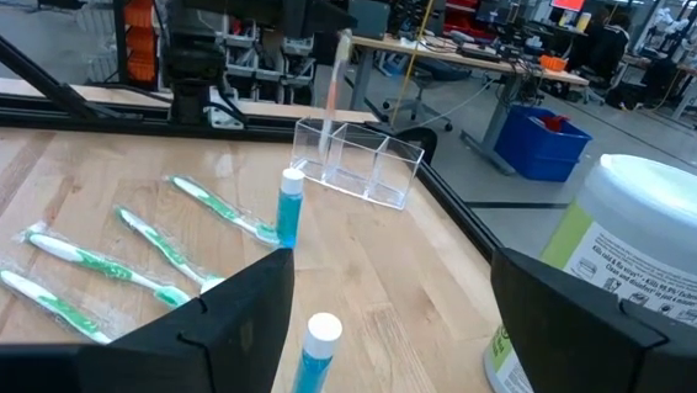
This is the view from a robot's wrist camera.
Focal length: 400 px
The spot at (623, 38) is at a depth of 458.3cm.
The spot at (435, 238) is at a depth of 53.1cm.
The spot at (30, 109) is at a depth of 56.3cm.
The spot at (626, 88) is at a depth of 507.4cm.
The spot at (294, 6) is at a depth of 41.8cm.
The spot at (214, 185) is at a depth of 52.6cm.
